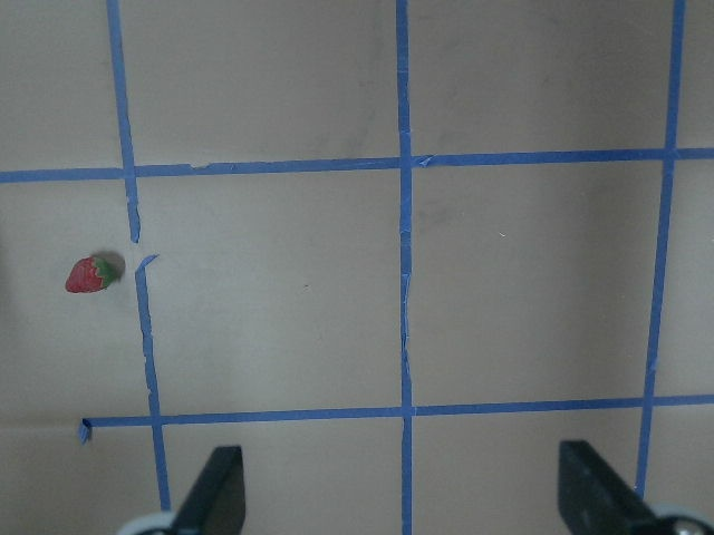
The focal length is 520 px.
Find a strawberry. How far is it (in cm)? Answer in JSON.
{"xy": [90, 275], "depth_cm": 44.7}
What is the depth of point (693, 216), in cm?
47.4
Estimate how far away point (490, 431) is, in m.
0.52
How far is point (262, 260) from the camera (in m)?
0.47
